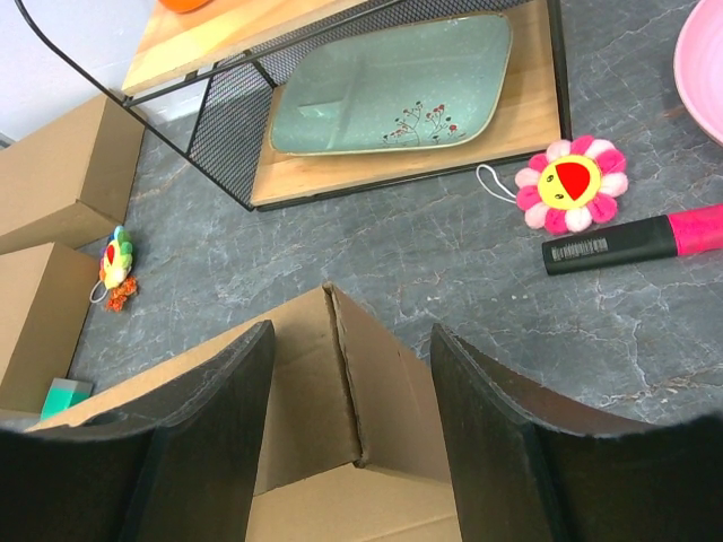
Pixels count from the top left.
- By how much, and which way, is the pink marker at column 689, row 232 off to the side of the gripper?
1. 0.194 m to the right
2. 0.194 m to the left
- 1.
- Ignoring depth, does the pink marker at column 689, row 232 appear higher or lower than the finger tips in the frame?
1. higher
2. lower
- 1.
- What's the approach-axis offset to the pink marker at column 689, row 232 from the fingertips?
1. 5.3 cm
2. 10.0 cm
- 2.
